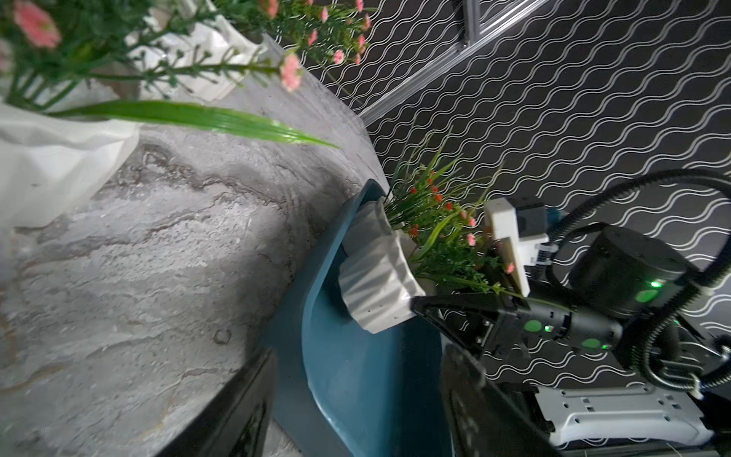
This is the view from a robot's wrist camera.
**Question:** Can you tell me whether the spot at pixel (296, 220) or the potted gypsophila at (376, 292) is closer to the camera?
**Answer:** the potted gypsophila at (376, 292)

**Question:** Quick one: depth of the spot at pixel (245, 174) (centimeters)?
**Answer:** 27.9 centimeters

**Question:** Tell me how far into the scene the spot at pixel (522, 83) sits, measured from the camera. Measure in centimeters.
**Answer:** 71.4 centimeters

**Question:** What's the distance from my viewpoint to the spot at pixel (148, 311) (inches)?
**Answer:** 6.2 inches

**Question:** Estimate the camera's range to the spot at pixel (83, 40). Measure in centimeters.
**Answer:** 8.5 centimeters

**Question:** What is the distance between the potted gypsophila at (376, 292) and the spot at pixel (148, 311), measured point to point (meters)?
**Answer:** 0.178 meters

